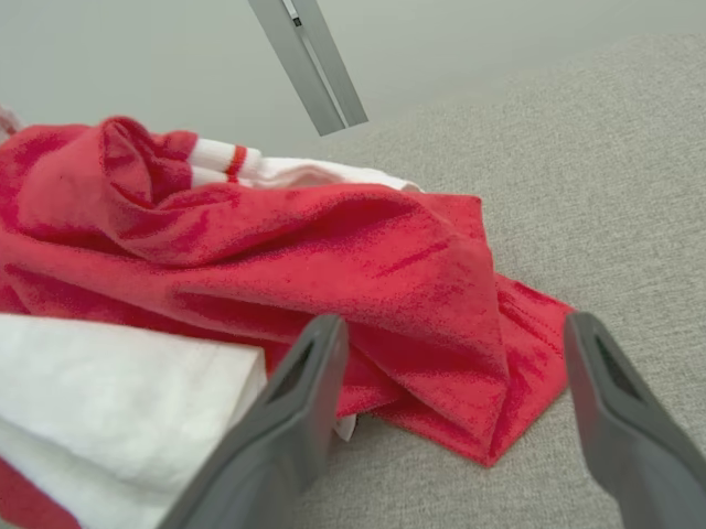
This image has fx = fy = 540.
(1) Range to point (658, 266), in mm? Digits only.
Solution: 204
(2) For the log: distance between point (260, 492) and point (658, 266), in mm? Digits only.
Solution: 190
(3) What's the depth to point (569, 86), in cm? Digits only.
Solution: 35.6
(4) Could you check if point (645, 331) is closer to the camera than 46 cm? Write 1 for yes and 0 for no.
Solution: 1
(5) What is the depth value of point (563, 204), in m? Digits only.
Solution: 0.255
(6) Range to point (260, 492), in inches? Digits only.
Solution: 2.9
